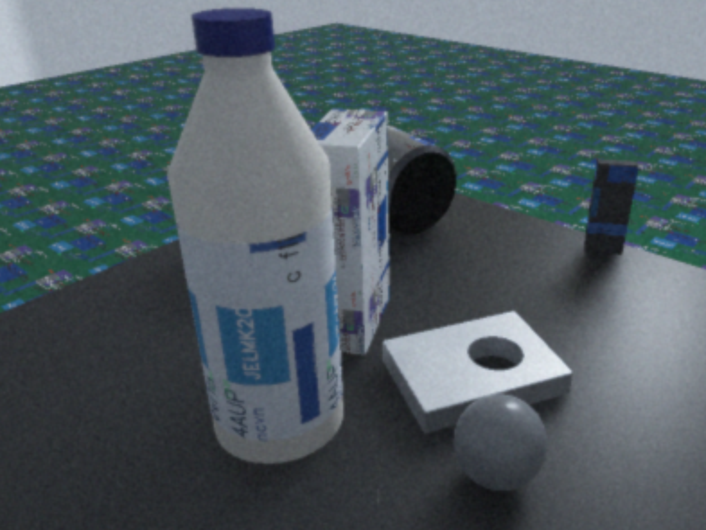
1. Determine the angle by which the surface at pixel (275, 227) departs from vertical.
0°
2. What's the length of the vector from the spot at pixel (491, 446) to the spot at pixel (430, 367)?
8.4 cm
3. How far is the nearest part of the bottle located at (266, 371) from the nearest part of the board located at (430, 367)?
3.3 cm
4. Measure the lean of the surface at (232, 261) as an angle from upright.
0°
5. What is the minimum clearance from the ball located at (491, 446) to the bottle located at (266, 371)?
6.3 cm
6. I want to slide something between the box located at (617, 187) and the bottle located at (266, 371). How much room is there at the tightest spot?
24.1 cm
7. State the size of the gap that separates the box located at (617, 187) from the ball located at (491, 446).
22.1 cm
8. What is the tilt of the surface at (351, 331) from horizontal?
90°
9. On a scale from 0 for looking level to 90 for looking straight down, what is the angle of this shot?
30°
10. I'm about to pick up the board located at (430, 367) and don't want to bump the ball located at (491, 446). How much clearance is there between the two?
1.7 cm
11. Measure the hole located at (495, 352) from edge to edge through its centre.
3.2 cm
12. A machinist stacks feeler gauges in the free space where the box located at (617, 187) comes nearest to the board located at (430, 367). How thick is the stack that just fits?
12.5 cm
